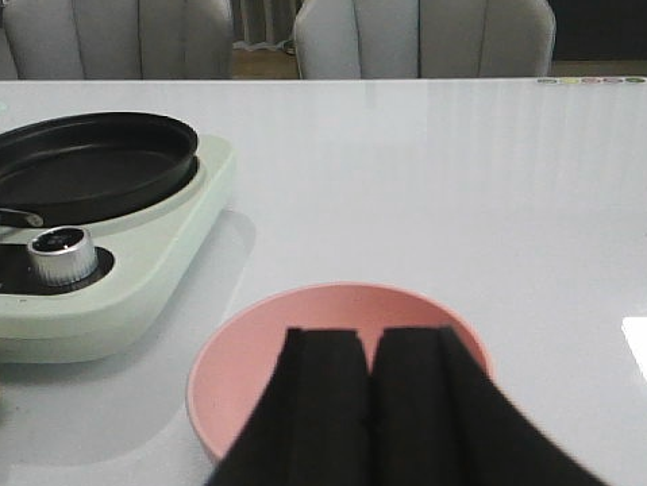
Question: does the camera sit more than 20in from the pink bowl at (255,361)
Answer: No.

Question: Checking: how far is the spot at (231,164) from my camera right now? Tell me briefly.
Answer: It's 19.6in away.

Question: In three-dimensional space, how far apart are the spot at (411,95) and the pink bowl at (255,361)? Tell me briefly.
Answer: My estimate is 22.5in.

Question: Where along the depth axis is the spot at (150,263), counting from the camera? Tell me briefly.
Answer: 14.8in.

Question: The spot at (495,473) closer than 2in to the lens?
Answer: No.

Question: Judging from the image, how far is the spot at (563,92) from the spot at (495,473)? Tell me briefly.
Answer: Roughly 32.4in in a straight line.

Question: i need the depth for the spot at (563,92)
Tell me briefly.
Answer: Approximately 32.1in.

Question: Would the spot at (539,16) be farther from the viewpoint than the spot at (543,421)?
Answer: Yes.

